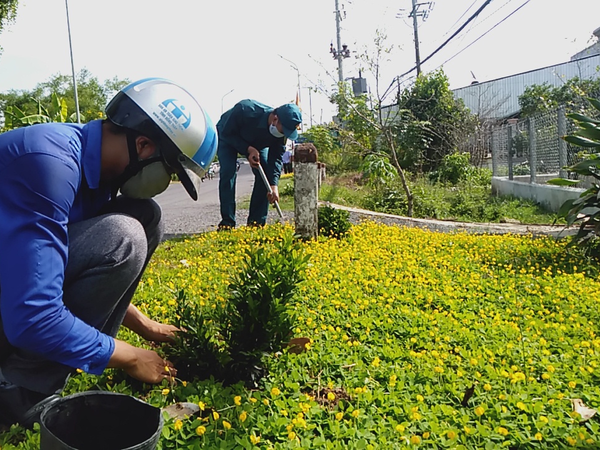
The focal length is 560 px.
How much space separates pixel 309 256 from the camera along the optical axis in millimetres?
2655

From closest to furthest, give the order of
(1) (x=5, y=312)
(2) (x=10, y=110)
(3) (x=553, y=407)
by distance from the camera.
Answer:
(1) (x=5, y=312)
(3) (x=553, y=407)
(2) (x=10, y=110)

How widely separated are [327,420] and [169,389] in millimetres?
692

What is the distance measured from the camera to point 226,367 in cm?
252

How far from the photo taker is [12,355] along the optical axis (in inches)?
81.3

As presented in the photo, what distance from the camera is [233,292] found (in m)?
2.62

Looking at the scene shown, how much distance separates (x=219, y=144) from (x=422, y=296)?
433 cm

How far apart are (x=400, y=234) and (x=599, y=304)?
9.96ft

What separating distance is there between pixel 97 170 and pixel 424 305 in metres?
2.48

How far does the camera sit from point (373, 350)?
117 inches

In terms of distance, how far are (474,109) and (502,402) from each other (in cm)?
2623

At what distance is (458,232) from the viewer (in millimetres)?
7426

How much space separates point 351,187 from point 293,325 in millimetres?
13564

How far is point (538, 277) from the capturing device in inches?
175

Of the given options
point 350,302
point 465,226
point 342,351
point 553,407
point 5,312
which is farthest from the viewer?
point 465,226

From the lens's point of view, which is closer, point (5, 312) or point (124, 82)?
point (5, 312)

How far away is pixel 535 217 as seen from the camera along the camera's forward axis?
960 cm

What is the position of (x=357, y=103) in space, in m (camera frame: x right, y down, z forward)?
(1.36, -2.92, 13.59)

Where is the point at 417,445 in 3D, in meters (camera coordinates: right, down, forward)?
(0.42, 0.80, 2.07)

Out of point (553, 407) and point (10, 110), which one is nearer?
point (553, 407)

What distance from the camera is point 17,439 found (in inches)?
80.1

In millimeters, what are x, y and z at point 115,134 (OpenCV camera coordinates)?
(-699, -345, 2090)

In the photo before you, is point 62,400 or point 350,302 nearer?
point 62,400
